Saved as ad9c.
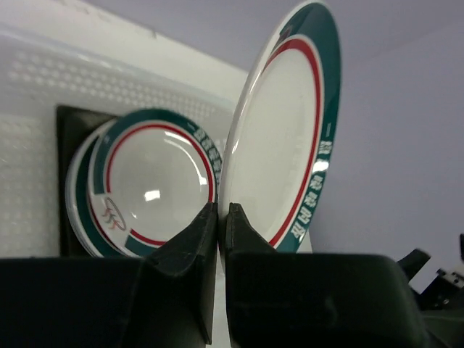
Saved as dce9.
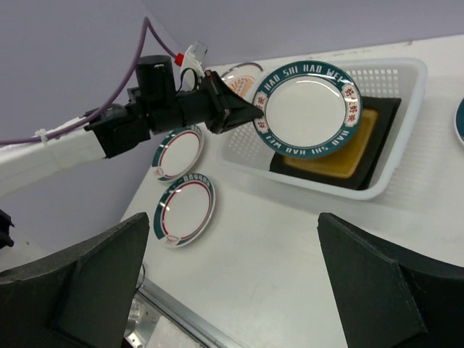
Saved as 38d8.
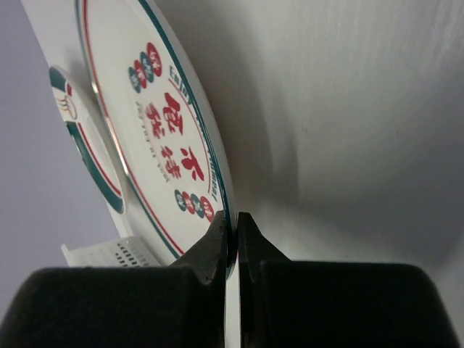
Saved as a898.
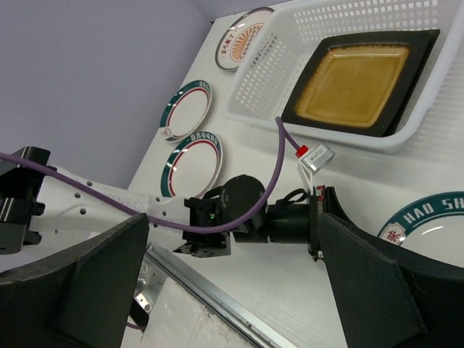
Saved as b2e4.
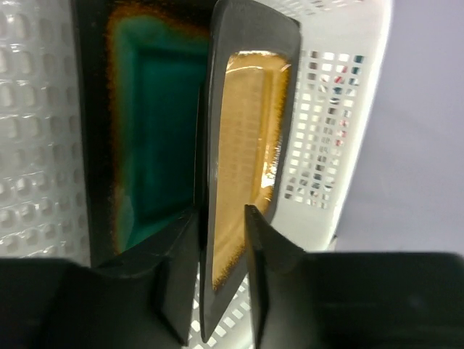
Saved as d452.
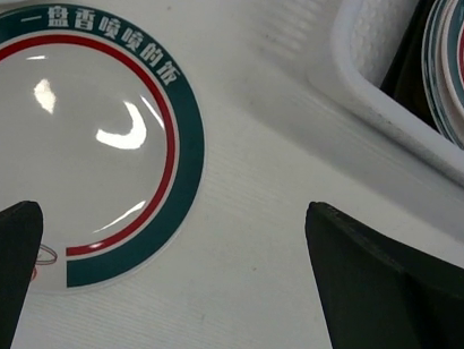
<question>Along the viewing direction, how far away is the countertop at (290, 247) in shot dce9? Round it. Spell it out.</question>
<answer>Fifty-three centimetres</answer>
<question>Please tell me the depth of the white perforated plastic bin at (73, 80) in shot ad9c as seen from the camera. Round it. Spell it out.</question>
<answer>Twenty-nine centimetres</answer>
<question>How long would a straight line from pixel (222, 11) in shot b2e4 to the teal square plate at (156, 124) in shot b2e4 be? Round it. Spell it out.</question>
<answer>Nine centimetres</answer>
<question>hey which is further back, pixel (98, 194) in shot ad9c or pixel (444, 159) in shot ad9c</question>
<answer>Pixel (444, 159) in shot ad9c</answer>
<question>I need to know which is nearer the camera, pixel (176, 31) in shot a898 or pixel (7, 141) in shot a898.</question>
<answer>Pixel (7, 141) in shot a898</answer>
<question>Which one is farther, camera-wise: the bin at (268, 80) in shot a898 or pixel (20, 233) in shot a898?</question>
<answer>The bin at (268, 80) in shot a898</answer>
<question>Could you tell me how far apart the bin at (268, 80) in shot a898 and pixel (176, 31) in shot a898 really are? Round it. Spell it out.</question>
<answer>Forty-seven centimetres</answer>
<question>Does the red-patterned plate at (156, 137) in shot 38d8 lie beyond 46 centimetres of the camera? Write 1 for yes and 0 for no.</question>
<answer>0</answer>
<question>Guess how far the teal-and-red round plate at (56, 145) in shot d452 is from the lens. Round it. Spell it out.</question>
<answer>Thirty centimetres</answer>
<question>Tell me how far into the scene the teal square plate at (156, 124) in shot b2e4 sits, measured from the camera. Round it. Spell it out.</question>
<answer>Nineteen centimetres</answer>
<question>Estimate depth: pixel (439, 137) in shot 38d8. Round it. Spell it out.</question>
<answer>Eight centimetres</answer>
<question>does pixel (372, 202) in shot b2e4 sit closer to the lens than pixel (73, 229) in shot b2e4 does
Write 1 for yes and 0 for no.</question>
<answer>0</answer>
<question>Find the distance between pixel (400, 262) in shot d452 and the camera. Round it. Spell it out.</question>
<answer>Nine centimetres</answer>
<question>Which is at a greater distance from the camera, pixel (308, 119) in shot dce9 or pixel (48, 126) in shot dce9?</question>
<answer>Pixel (48, 126) in shot dce9</answer>
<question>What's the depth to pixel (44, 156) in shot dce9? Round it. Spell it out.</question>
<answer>Thirty-seven centimetres</answer>
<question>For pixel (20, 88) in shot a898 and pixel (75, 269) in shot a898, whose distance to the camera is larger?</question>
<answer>Pixel (20, 88) in shot a898</answer>
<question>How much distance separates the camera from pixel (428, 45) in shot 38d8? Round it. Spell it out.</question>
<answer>Seven centimetres</answer>
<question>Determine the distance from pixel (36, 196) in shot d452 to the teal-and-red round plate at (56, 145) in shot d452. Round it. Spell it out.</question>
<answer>Four centimetres</answer>
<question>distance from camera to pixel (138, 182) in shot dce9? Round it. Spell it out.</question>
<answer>Ninety-four centimetres</answer>
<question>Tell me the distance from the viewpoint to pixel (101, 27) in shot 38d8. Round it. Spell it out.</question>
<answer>Twenty-one centimetres</answer>
